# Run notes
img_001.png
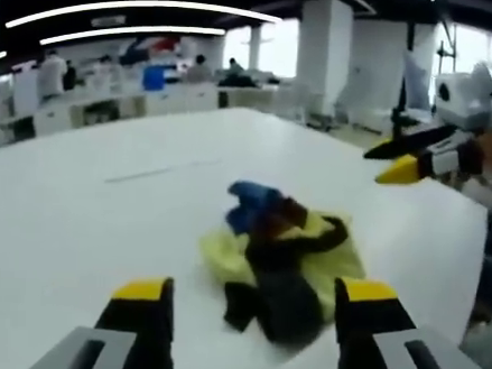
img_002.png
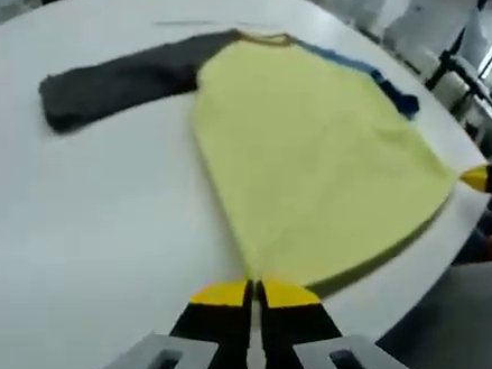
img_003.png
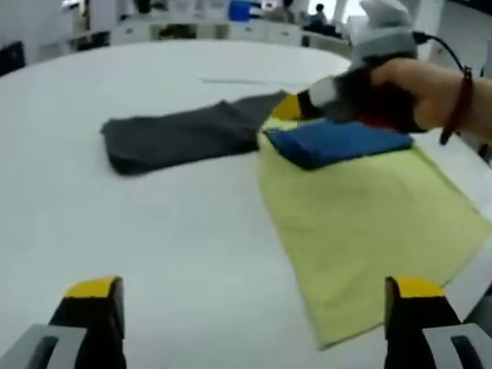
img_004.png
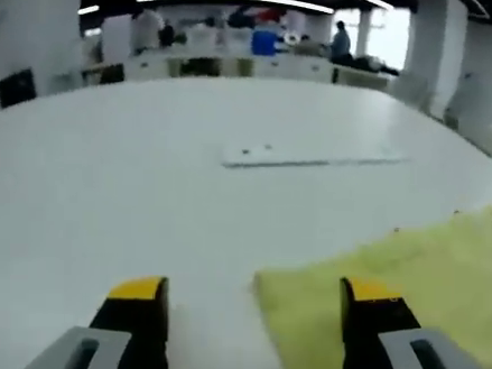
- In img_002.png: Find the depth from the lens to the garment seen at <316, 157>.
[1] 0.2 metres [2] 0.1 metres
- 1
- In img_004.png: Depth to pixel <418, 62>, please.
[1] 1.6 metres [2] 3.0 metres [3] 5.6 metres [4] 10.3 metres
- 2
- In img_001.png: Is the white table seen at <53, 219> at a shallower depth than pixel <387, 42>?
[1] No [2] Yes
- 2
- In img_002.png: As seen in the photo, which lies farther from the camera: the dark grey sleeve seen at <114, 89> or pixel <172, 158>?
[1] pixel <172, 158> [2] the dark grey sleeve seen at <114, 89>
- 2
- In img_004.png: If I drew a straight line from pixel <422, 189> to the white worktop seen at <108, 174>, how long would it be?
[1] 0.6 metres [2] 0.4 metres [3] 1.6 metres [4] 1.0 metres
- 2
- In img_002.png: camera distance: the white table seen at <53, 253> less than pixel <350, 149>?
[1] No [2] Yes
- 2
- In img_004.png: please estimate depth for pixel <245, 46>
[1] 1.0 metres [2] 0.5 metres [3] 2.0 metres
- 3
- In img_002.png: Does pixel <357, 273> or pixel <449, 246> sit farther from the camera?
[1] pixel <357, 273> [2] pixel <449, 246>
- 2
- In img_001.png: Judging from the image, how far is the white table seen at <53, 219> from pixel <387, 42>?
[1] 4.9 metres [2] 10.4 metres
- 1
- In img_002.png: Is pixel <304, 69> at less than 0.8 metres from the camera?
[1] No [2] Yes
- 2
